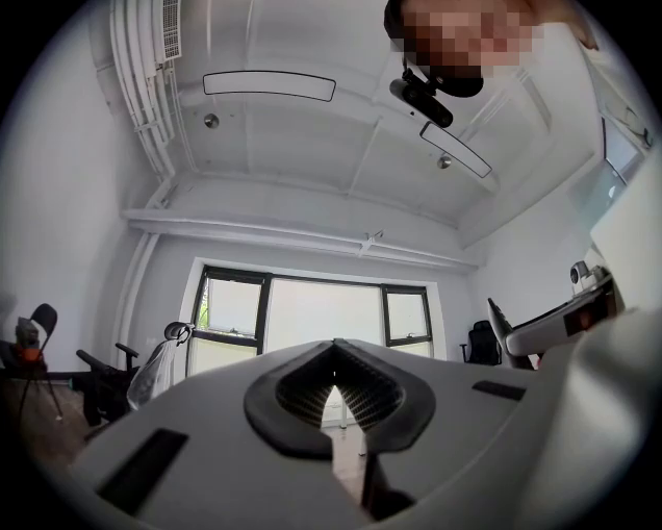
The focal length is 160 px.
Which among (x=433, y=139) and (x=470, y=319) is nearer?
(x=433, y=139)

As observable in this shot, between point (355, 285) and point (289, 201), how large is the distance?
1533 mm

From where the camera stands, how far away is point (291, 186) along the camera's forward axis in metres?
2.195

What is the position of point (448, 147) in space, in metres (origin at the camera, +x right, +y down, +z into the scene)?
(1.290, -1.299, 1.244)

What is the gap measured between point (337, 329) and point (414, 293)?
1455 millimetres

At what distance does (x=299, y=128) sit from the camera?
1.623 meters

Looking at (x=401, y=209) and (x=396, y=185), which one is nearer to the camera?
(x=396, y=185)

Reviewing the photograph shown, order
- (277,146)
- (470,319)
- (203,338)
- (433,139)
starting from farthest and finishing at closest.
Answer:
(470,319), (277,146), (203,338), (433,139)

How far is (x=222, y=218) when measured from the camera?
4.307 feet

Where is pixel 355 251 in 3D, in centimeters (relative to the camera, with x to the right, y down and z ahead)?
(28.9, -16.0, 183.5)

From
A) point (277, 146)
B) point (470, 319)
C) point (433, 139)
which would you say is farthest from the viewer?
point (470, 319)

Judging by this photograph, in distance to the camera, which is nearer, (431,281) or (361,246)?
(361,246)

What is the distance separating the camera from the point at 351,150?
1.892 m

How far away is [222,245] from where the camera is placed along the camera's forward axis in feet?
5.609

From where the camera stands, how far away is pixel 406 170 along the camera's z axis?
6.864 feet

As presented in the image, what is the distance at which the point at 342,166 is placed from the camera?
2.112 meters

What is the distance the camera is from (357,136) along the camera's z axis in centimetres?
172.2

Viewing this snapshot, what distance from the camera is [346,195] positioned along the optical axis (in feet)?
7.815

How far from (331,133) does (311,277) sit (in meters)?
1.960

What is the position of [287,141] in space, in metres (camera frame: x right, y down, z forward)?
(-0.585, -1.679, 1.761)

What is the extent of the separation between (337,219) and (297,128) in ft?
4.396

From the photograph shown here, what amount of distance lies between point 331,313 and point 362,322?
0.472 m

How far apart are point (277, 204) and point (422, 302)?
2.784 metres
